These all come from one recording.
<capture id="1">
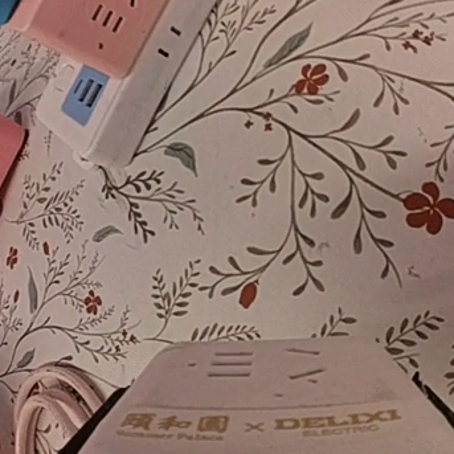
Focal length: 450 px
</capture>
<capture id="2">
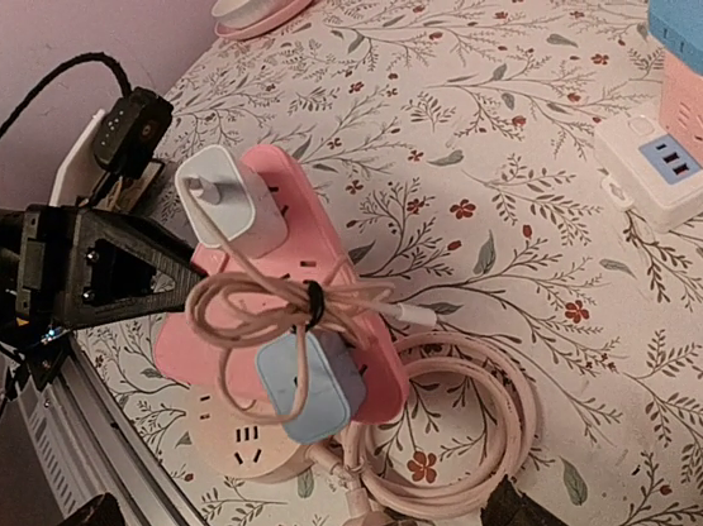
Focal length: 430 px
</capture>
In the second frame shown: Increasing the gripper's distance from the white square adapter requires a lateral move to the right.
